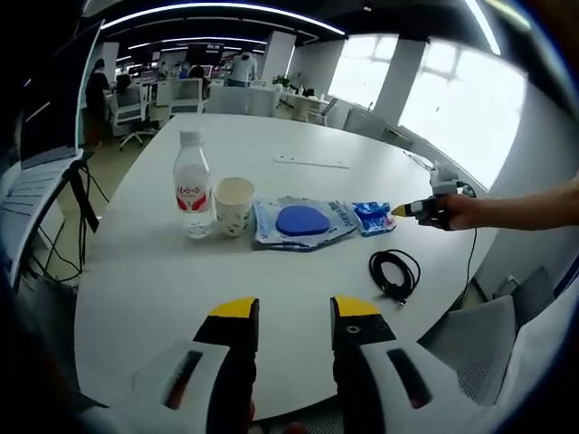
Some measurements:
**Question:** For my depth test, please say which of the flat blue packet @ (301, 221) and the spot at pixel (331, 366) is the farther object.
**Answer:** flat blue packet @ (301, 221)

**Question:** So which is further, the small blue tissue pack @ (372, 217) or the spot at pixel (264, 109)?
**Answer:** spot at pixel (264, 109)

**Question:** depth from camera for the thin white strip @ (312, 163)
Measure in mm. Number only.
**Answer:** 621

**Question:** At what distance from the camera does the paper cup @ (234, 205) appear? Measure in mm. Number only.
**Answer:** 254

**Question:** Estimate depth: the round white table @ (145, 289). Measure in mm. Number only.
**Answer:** 190

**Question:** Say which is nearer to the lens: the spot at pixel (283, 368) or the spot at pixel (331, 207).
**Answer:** spot at pixel (283, 368)

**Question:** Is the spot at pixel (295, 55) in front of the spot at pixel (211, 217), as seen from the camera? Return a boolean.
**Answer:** false

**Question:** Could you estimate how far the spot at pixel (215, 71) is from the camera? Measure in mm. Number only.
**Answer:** 2417

